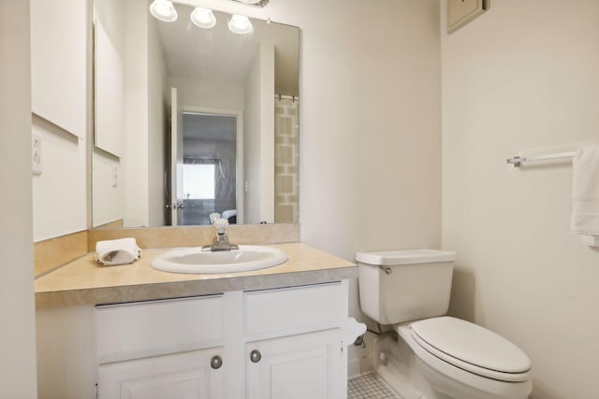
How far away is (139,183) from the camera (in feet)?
4.21

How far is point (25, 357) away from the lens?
16.6 inches

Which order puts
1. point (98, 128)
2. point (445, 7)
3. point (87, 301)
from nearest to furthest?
point (87, 301)
point (98, 128)
point (445, 7)

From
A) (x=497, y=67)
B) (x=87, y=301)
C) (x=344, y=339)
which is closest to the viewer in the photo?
(x=87, y=301)

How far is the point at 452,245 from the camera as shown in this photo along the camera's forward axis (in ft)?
5.90

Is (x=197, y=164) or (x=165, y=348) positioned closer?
(x=165, y=348)

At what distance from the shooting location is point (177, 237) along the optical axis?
1333 millimetres

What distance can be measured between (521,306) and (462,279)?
1.10 ft

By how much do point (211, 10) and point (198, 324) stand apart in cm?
137

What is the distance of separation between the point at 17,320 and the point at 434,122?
2.01 meters

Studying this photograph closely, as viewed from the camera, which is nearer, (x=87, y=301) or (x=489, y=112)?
(x=87, y=301)

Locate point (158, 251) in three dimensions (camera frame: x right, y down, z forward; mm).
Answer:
(-605, 225, 1264)

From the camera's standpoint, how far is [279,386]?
0.93m

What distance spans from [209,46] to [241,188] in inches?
27.2

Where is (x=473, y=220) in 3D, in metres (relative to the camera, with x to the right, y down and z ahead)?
(0.98, 0.12, 1.67)

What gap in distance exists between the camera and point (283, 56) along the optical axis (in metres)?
1.52

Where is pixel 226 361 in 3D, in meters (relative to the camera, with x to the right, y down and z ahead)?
(-0.21, 0.48, 0.87)

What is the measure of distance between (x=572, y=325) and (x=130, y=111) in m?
2.08

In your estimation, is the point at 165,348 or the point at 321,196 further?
the point at 321,196

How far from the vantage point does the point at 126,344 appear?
78 cm

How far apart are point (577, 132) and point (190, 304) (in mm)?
1600

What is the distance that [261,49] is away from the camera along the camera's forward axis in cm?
149

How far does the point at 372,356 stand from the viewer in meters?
1.71
